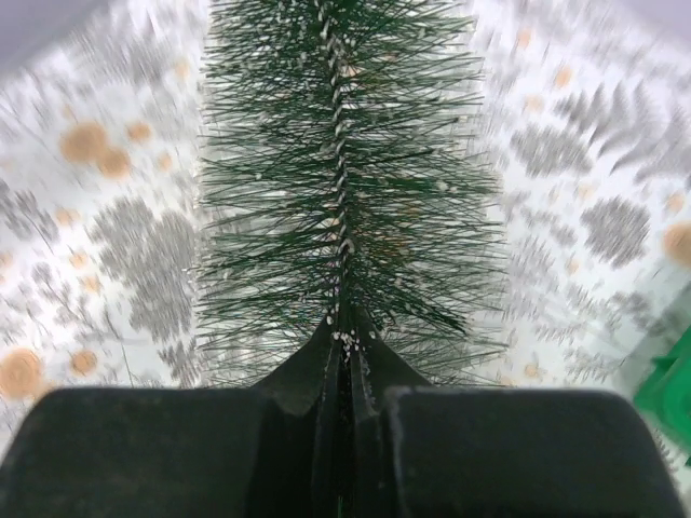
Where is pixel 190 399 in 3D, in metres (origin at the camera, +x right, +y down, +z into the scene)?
(-0.013, 0.011, 0.034)

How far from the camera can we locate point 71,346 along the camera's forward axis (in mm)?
356

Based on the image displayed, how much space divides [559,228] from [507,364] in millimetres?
128

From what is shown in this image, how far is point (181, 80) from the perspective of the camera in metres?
0.428

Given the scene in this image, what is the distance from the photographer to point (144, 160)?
1.324 feet

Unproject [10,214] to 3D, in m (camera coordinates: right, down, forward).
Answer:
(-0.320, -0.047, 0.394)

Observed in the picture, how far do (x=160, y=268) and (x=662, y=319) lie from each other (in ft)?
1.396

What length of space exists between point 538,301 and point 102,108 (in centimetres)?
45.4

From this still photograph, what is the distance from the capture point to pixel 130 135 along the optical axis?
41.2 centimetres

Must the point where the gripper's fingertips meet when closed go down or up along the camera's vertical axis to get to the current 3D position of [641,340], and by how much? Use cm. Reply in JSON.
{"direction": "down", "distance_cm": 4.3}

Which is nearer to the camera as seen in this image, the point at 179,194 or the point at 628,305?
the point at 628,305

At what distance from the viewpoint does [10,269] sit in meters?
0.378

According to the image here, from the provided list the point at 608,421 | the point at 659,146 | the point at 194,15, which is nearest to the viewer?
the point at 608,421

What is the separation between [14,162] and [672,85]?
0.642 metres

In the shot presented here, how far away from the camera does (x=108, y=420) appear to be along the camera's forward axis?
0.032 metres

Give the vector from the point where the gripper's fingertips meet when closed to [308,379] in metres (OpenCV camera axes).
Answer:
(-0.007, 0.004, -0.065)

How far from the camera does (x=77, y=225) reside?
388mm

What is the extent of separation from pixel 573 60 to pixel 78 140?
49.6 cm

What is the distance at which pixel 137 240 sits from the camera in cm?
38.1

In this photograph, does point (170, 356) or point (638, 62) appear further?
point (638, 62)

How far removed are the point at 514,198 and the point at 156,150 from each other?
0.339m

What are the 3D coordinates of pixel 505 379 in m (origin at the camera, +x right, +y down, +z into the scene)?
(0.124, 0.092, 0.334)

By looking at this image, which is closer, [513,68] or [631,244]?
[631,244]

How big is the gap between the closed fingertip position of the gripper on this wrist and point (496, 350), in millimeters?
231

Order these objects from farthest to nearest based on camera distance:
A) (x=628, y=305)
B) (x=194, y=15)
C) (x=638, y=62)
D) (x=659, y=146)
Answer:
1. (x=194, y=15)
2. (x=638, y=62)
3. (x=659, y=146)
4. (x=628, y=305)

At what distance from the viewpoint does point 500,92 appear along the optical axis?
0.407 meters

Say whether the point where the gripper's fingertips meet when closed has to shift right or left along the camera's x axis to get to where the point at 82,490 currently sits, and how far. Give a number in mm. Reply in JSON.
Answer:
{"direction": "left", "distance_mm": 17}
